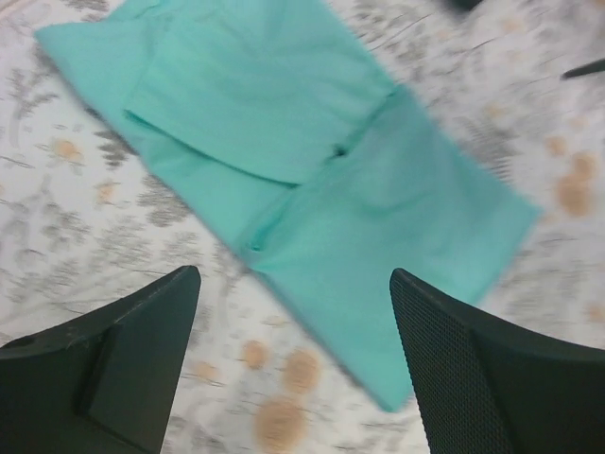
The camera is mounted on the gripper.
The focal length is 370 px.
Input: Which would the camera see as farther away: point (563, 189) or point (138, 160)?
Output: The more distant is point (563, 189).
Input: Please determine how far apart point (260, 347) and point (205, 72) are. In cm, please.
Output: It comes to 23.1 cm.
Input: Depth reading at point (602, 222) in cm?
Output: 38.9 cm from the camera.
